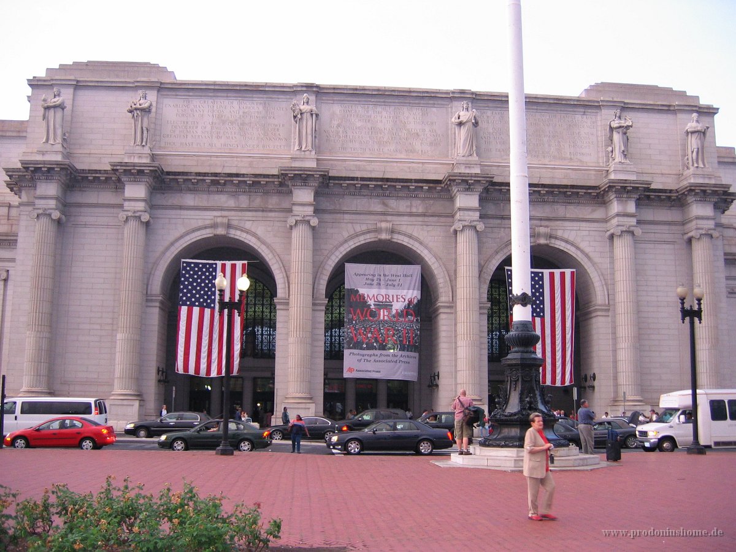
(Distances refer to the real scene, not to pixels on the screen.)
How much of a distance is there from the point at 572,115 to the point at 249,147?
1933 centimetres

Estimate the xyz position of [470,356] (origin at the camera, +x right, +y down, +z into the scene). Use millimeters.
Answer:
(5480, 4328, 40625)

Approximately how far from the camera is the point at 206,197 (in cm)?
4275

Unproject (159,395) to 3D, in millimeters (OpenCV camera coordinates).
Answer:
(-11569, 6642, 41938)

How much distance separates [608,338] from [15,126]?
43769mm

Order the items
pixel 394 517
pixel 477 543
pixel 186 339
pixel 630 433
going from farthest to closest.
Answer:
pixel 186 339, pixel 630 433, pixel 394 517, pixel 477 543

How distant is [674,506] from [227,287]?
101 feet

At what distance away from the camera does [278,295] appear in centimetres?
4188

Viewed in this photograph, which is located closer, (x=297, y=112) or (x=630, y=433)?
(x=630, y=433)

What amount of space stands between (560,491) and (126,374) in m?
28.9

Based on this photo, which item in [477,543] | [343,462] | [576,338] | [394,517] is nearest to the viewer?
[477,543]

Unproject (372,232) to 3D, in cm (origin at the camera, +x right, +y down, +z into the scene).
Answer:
(26, -249, 4294)

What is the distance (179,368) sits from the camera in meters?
40.3

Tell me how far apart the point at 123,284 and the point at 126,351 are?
3628 millimetres

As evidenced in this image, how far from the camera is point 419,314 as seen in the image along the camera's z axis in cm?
4288

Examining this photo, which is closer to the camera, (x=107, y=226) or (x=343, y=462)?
(x=343, y=462)

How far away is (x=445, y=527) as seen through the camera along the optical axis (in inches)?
465

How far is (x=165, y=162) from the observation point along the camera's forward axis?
42.8m

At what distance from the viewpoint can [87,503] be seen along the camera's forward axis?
935cm

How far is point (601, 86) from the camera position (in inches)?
1845

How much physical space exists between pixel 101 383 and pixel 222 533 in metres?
34.7

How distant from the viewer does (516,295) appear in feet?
73.0

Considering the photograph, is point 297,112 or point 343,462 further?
point 297,112
